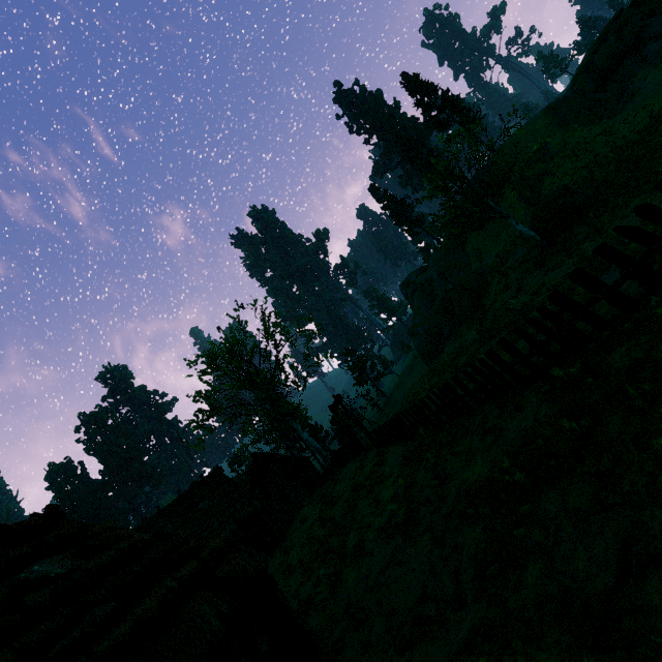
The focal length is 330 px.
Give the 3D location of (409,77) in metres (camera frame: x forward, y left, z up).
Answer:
(43.22, -10.20, 33.16)

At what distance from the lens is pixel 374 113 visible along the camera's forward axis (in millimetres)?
68938

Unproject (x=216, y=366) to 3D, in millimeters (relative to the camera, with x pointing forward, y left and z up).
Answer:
(29172, 10073, -3145)

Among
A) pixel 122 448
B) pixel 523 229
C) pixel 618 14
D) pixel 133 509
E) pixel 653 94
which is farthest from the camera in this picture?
pixel 122 448

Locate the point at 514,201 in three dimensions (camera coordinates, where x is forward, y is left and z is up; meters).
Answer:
(34.41, -19.08, 13.49)

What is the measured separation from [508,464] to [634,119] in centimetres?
3151

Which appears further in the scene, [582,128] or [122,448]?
[122,448]

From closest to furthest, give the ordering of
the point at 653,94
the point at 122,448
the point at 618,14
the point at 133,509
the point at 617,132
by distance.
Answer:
the point at 653,94 → the point at 617,132 → the point at 618,14 → the point at 133,509 → the point at 122,448

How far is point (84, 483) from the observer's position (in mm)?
70312

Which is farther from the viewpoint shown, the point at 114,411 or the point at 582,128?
the point at 114,411

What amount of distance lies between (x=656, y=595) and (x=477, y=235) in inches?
1658

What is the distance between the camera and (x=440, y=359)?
120 ft

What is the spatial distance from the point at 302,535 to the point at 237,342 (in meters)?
14.0

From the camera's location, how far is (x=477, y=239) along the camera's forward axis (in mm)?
40844

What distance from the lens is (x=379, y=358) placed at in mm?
68750

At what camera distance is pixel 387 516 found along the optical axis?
38.4 ft

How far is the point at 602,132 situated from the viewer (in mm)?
27344

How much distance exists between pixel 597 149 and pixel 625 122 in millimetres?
2202

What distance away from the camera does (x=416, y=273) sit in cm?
5497

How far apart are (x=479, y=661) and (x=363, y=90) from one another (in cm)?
8418

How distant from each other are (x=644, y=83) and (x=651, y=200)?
19011 mm

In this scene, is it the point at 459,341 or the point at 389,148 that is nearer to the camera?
the point at 459,341

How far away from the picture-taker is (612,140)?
85.3 feet
